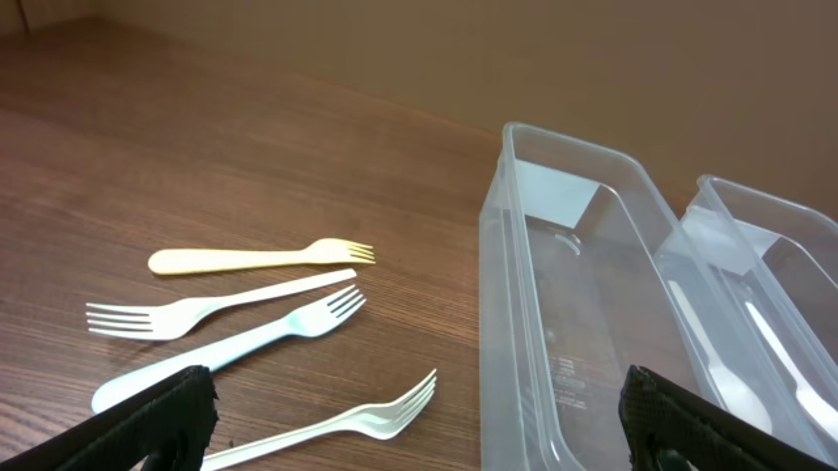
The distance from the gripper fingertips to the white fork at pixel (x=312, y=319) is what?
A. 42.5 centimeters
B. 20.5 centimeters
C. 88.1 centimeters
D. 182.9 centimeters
B

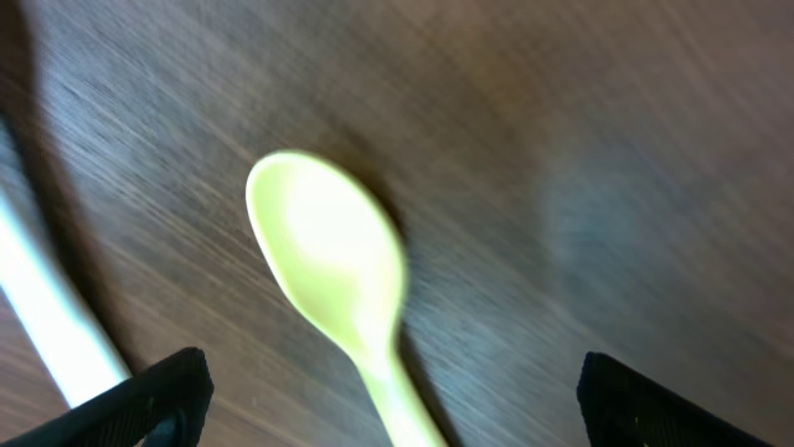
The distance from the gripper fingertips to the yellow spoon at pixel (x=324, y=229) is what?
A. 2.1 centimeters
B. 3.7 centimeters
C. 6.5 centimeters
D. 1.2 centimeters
B

